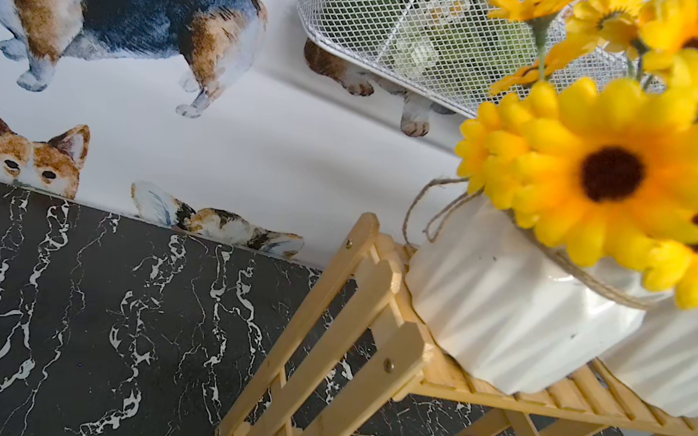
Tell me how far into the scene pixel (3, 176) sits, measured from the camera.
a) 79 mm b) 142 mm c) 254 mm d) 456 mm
d
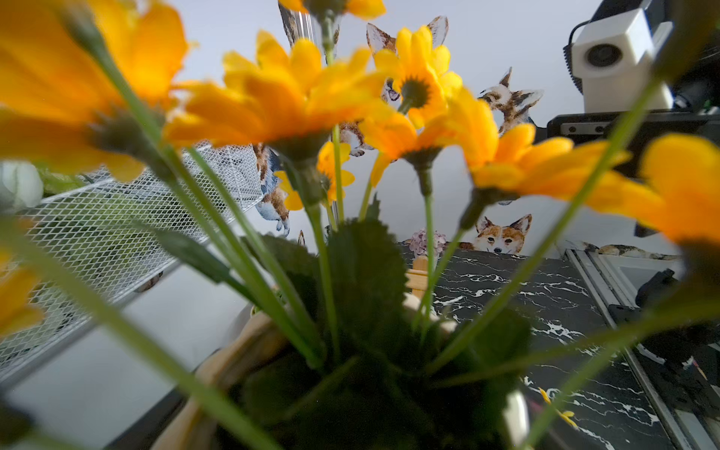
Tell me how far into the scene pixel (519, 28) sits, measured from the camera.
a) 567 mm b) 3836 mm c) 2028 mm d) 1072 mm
a
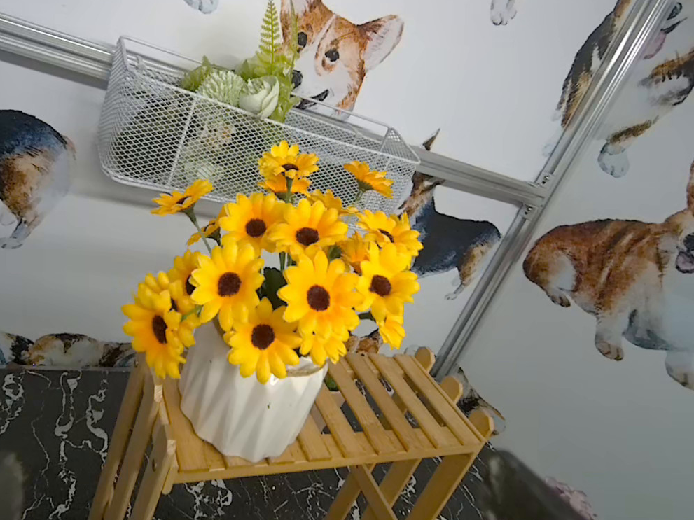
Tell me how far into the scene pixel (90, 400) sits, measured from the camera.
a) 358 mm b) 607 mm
b
